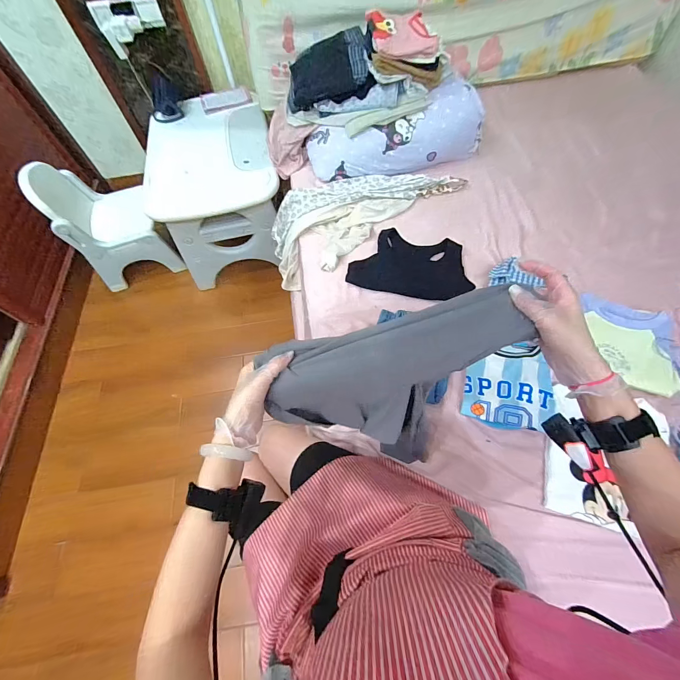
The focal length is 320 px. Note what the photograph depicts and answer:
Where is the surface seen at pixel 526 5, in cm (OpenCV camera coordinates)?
(65.7, -117.6, 113.4)

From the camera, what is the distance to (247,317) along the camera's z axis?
56.47 inches

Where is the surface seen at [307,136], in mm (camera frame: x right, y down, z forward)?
(-110, -682, 1080)

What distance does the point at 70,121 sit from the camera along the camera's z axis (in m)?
1.541

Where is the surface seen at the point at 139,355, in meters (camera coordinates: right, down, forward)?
(-0.894, 0.069, 1.438)

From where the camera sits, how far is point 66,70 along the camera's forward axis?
1380 millimetres

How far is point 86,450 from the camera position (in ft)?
3.979

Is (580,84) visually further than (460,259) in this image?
Yes

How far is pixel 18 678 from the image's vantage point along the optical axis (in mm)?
954

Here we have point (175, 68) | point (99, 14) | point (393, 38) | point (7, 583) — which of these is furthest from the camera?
point (175, 68)

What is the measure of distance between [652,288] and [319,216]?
0.952 meters

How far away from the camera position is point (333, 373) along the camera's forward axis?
1.628ft

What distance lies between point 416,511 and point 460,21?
154.7 cm

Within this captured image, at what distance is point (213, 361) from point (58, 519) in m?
0.732

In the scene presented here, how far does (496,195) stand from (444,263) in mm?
351

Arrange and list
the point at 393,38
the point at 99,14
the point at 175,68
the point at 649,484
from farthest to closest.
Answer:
the point at 175,68
the point at 99,14
the point at 393,38
the point at 649,484

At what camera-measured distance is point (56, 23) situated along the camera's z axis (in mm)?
1269

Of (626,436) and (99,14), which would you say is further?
(99,14)

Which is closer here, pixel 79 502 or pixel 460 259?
pixel 460 259

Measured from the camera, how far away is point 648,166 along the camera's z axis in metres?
1.061

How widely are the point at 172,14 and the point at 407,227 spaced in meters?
1.297

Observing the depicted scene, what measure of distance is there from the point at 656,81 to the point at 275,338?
6.303ft

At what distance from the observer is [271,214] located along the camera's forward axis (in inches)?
48.69
